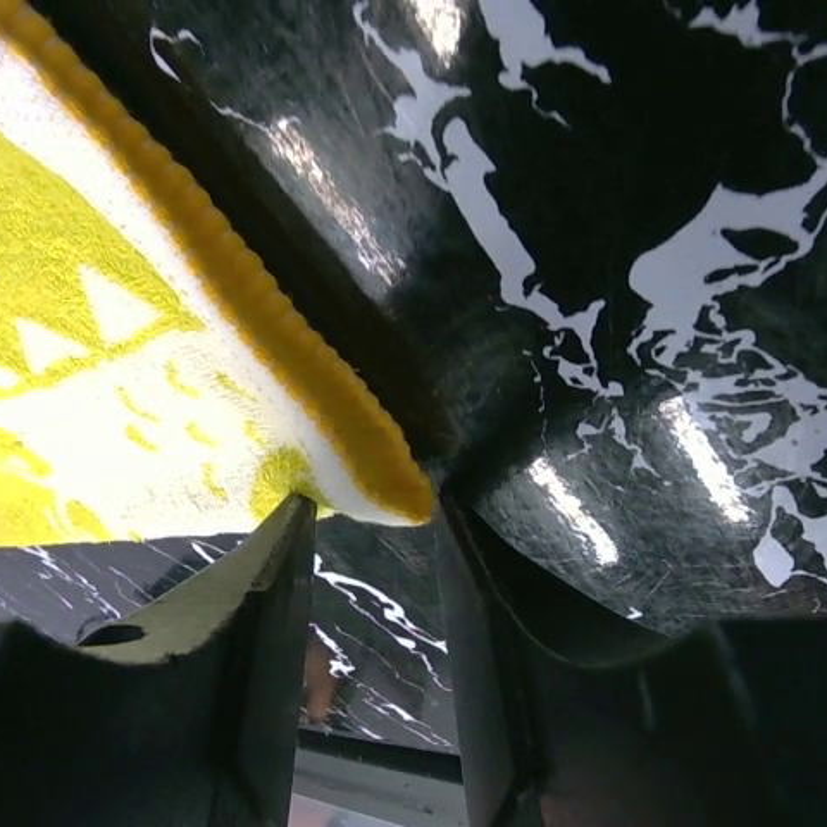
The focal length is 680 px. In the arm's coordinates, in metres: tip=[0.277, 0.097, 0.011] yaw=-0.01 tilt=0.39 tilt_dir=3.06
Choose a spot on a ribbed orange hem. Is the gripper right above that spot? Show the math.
Ribbed orange hem: at (350, 417)
Spot straight below the gripper: (374, 508)
Error right in the image ≈ -0.003 m
Error up in the image ≈ 0.031 m
Image right, in the arm's axes = (cos(yaw), sin(yaw)) = (cos(-0.01), sin(-0.01)) = (1.000, -0.010)
Image up, in the arm's axes = (-sin(yaw), cos(yaw)) = (0.010, 1.000)
Move = error right * image right + error up * image up = -0.003 * (1.000, -0.010) + 0.031 * (0.010, 1.000) = (-0.003, 0.031) m
Goal = tip + move = (0.277, 0.097) + (-0.003, 0.031) = (0.274, 0.128) m
Distance to move = sqrt((-0.003)^2 + 0.031^2) = 0.031 m
Lined up (within 0.02 m)? 0.031 >= 0.02, so no
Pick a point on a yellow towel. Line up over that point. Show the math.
Yellow towel: at (68, 360)
Spot straight below the gripper: (374, 508)
Error right in the image ≈ -0.074 m
Error up in the image ≈ 0.020 m
Image right, in the arm's axes = (cos(yaw), sin(yaw)) = (cos(-0.01), sin(-0.01)) = (1.000, -0.010)
Image up, in the arm's axes = (-sin(yaw), cos(yaw)) = (0.010, 1.000)
Move = error right * image right + error up * image up = -0.074 * (1.000, -0.010) + 0.020 * (0.010, 1.000) = (-0.074, 0.021) m
Goal = tip + move = (0.277, 0.097) + (-0.074, 0.021) = (0.203, 0.118) m
Distance to move = sqrt((-0.074)^2 + 0.021^2) = 0.077 m
Lined up before moving (within 0.02 m)? 0.077 >= 0.02, so no
